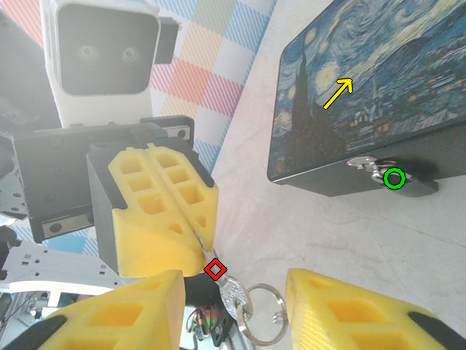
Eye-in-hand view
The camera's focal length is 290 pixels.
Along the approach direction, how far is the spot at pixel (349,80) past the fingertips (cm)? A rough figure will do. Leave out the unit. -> 18
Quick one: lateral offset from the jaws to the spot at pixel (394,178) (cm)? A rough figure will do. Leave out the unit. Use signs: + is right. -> +13
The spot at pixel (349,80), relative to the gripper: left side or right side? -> right
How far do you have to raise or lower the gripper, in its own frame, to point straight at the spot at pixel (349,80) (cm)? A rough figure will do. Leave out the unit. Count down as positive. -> -4
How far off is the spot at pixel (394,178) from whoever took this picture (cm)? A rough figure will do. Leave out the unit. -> 23
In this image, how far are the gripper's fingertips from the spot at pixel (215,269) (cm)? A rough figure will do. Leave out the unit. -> 2
